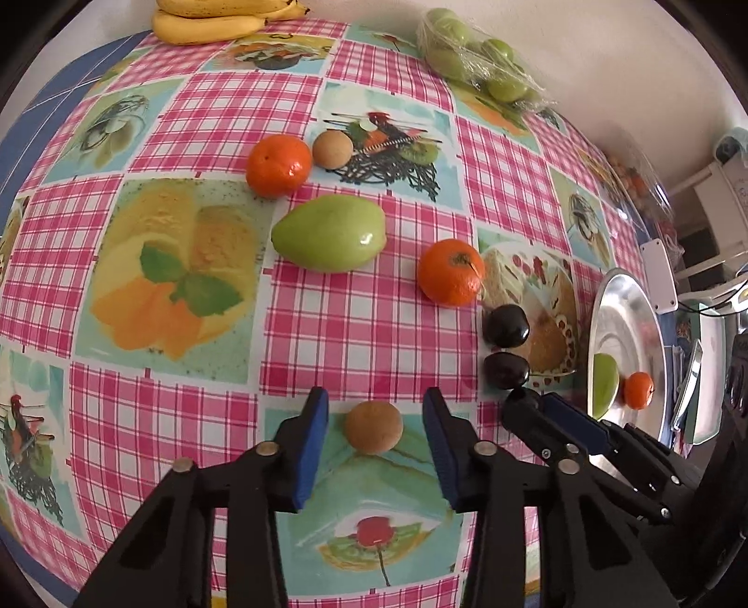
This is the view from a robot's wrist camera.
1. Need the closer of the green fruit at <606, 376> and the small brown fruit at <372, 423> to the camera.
small brown fruit
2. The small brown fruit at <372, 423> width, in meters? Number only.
0.027
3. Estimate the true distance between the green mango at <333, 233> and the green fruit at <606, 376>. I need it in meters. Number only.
0.219
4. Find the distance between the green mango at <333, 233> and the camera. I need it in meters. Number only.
0.120
